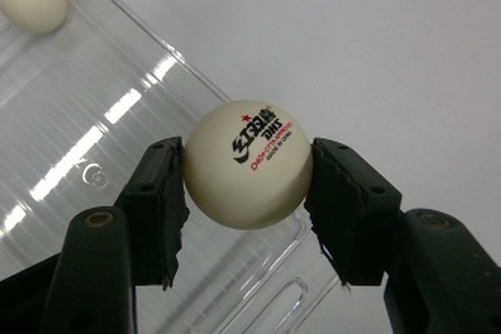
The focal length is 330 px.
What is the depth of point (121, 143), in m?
0.221
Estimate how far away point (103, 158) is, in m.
0.220
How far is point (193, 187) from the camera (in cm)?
9.9
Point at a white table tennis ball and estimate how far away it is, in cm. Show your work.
Location: (245, 154)
Opposite edges: (184, 165), (310, 165)
Apparent span = 310 − 184 = 126 px
Actual span ≈ 3.8 cm
Depth = focal length × actual span ÷ apparent span = 330 × 3.8 ÷ 126 = 10.0 cm
